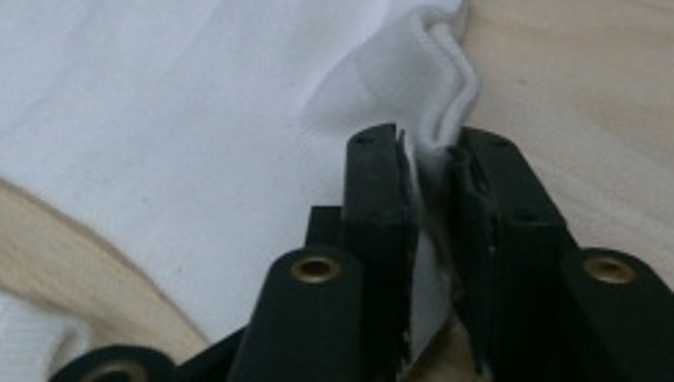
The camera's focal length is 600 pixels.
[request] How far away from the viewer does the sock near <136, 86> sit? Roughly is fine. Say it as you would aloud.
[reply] One hundred twenty millimetres.
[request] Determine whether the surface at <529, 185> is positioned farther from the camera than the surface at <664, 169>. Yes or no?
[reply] No.
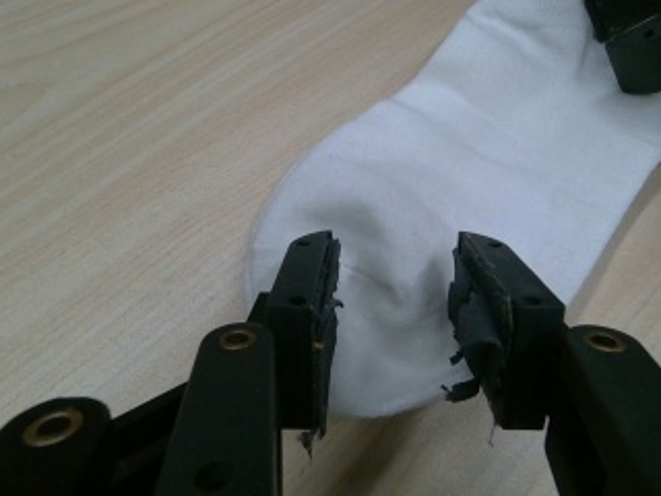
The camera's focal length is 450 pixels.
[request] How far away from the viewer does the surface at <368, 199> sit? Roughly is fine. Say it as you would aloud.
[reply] One hundred twelve millimetres.
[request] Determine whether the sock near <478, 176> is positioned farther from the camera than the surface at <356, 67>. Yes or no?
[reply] No.
